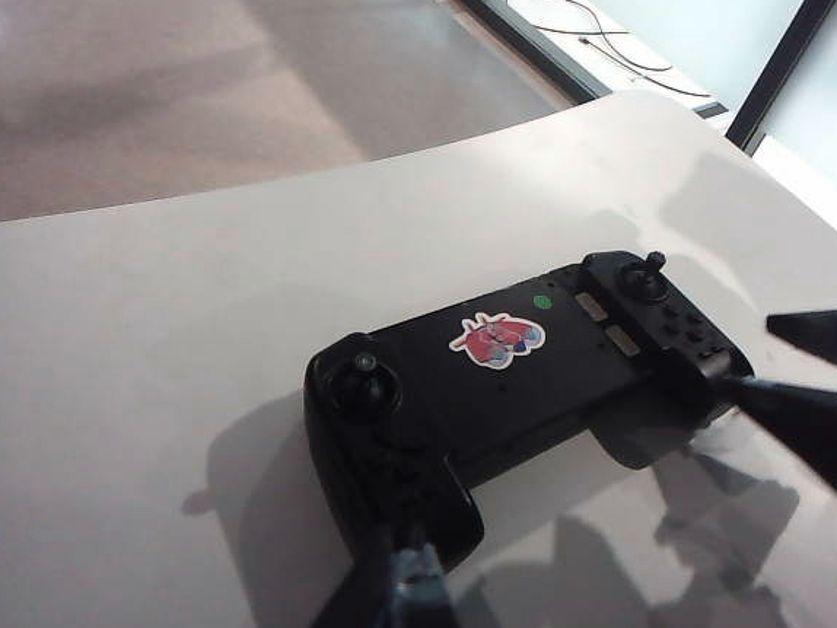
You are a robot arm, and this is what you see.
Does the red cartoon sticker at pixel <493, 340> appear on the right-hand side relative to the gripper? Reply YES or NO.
YES
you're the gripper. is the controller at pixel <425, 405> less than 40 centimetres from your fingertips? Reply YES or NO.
YES
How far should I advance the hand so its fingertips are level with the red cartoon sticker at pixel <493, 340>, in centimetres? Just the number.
21.2
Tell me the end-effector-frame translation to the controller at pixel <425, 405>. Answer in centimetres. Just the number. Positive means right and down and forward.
(-0.8, 10.4, 16.1)
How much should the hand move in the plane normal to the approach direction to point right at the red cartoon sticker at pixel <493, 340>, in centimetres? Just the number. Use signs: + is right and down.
(2.3, 10.4)
